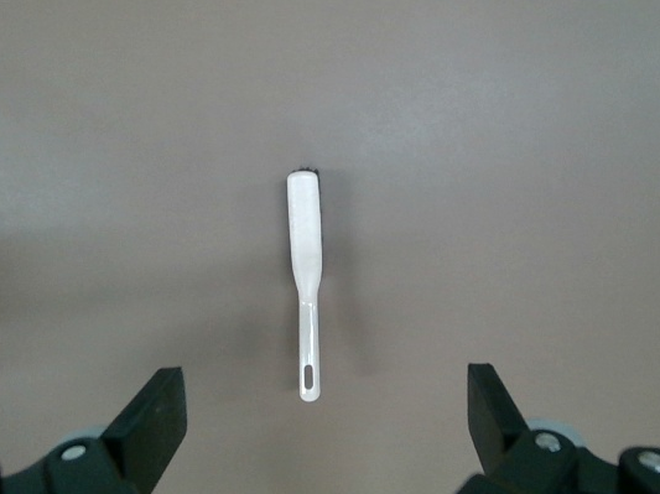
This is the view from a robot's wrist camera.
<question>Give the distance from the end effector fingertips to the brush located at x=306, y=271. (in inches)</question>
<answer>16.5 in</answer>
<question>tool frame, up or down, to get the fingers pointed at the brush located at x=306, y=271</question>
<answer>down</answer>
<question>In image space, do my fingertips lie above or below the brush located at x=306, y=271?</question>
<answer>below</answer>
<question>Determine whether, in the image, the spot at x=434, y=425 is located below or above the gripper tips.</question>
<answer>below</answer>
